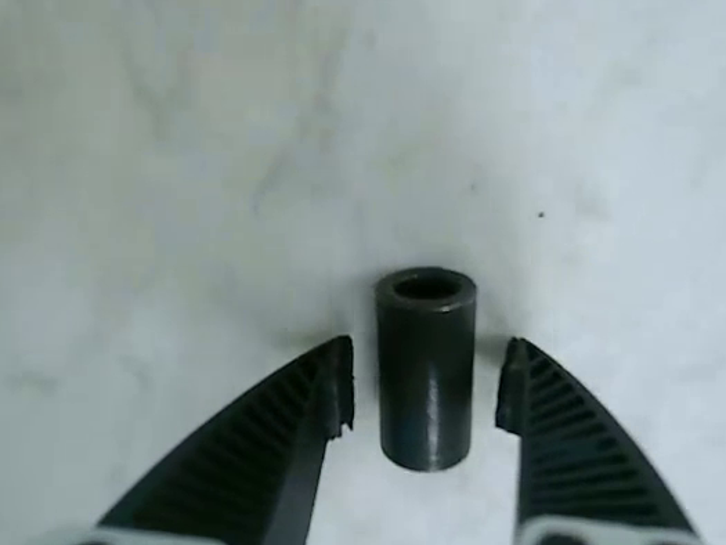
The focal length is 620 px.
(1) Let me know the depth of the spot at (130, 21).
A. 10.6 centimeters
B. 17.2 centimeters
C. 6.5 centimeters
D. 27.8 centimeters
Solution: A
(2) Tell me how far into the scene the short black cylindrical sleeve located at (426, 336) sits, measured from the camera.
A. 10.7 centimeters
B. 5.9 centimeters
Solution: A
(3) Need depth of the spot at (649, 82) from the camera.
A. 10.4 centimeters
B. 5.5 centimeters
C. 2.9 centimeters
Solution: A
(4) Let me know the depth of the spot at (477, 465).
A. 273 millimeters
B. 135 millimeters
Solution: B
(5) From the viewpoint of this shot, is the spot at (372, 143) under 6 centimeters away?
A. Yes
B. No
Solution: B
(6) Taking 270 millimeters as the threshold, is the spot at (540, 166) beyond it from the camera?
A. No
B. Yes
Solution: A
